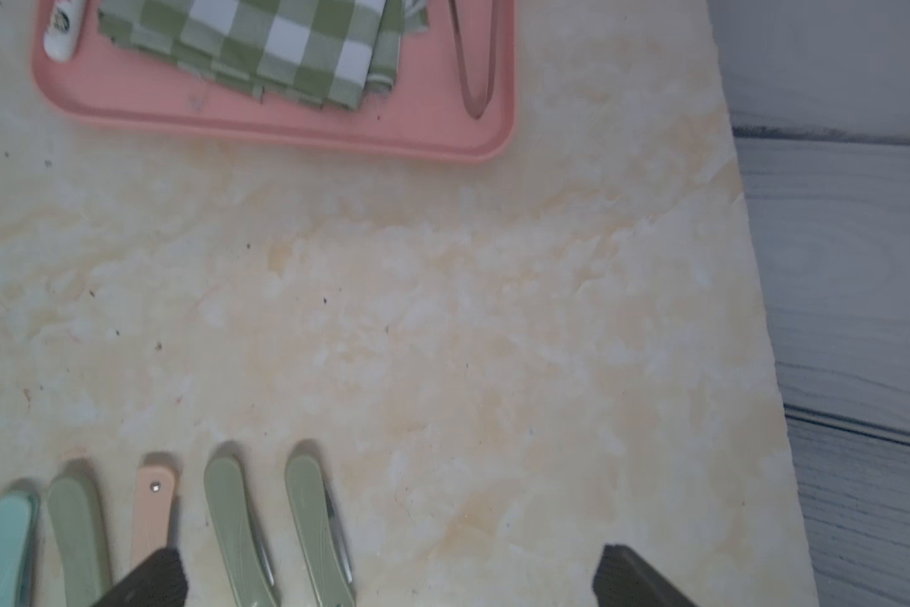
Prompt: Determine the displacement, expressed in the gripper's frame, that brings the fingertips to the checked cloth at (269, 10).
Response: Left by 6cm, up by 12cm, forward by 17cm.

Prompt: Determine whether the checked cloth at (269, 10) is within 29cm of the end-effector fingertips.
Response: Yes.

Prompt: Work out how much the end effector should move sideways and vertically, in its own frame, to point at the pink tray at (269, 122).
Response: Left by 6cm, up by 7cm.

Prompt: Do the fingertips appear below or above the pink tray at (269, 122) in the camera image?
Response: Below.

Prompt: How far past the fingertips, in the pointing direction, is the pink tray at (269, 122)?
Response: 16cm.

